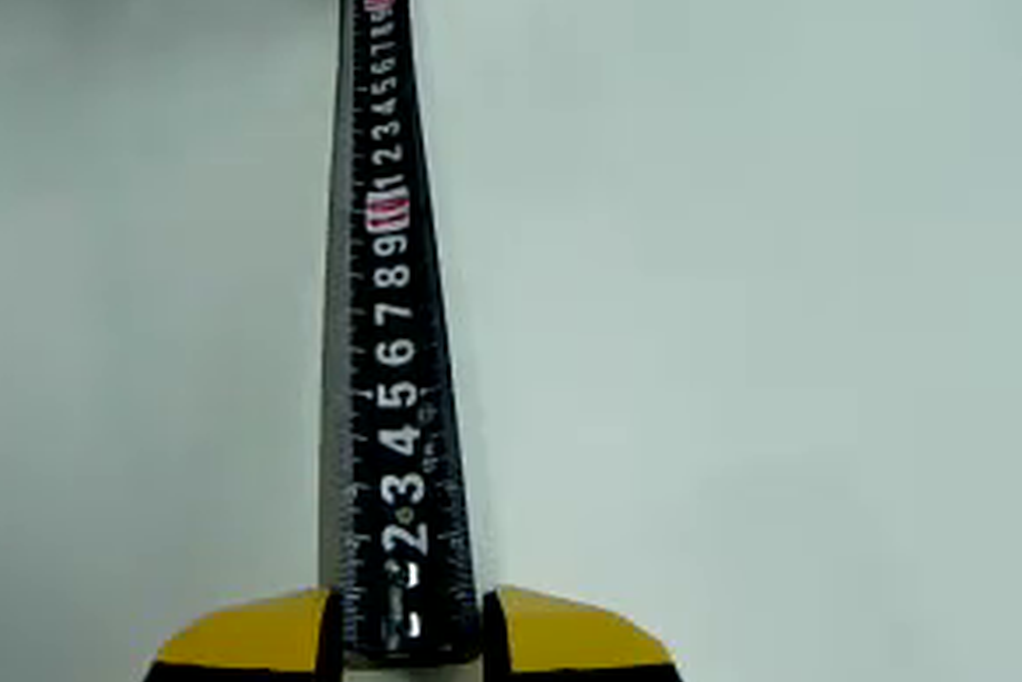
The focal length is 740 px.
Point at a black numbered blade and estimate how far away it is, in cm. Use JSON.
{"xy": [404, 526], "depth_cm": 12.6}
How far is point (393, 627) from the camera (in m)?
0.113
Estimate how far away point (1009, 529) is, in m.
0.136
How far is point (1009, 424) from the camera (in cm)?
15.5
